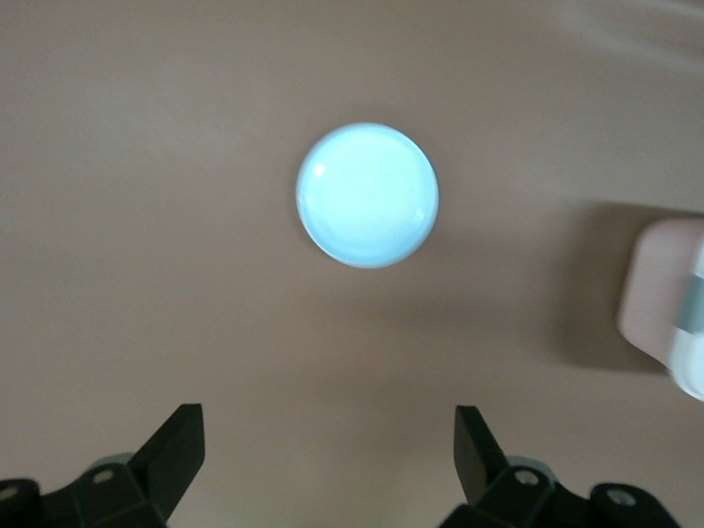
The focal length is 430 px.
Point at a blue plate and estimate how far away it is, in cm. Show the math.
Pixel: (367, 184)
Opposite edges: (367, 123), (367, 266)
Apparent size = 266 - 123 = 143 px
True size ≈ 19.0 cm
Depth = focal length × true size / apparent size = 430 × 19.0 / 143 = 57.1 cm
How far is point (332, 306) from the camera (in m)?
0.615
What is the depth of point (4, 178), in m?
0.548
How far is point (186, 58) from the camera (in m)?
0.537
